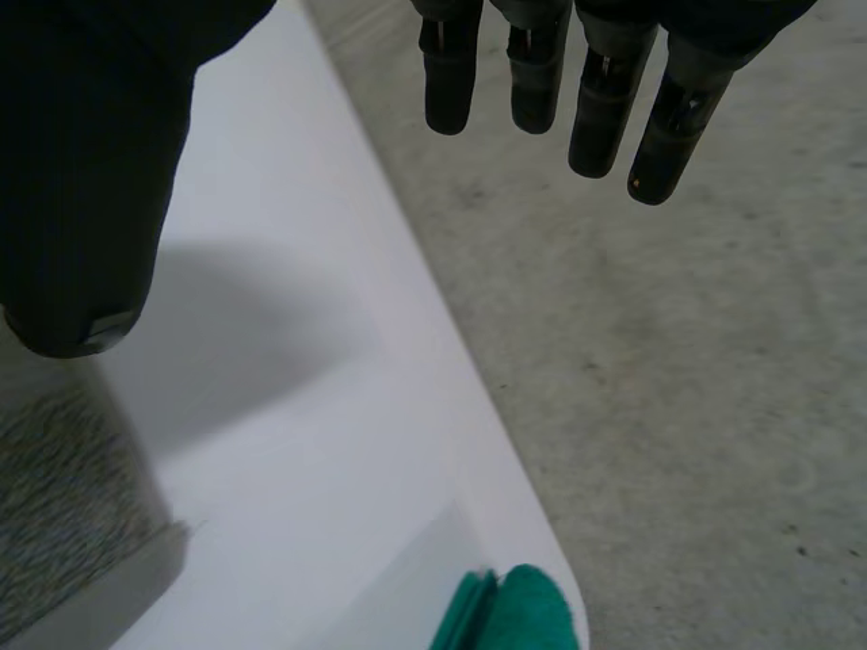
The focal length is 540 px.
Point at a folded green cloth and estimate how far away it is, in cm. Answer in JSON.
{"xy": [508, 616], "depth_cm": 27.3}
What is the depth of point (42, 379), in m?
0.159
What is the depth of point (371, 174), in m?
0.519
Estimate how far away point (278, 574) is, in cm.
20.7
